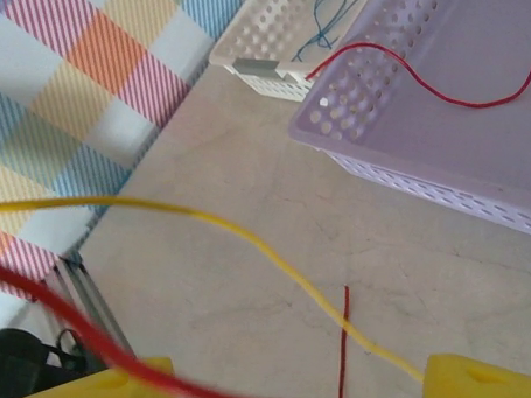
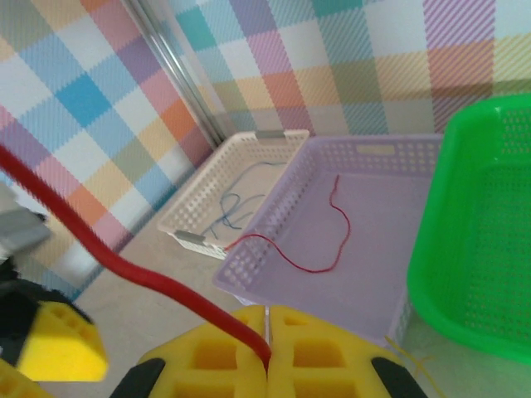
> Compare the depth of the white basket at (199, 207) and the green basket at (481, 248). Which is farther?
The white basket
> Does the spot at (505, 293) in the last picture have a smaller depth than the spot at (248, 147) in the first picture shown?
Yes
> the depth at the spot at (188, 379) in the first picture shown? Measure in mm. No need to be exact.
430 mm
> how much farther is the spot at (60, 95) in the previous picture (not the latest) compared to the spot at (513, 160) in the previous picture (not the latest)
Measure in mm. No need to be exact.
364 mm
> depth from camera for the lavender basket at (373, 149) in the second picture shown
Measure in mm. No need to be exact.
558 mm
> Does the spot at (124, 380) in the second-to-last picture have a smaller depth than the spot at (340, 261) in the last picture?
Yes
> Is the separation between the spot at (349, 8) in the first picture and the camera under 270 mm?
No
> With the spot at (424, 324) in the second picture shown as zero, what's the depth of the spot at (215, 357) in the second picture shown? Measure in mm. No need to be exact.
-311 mm
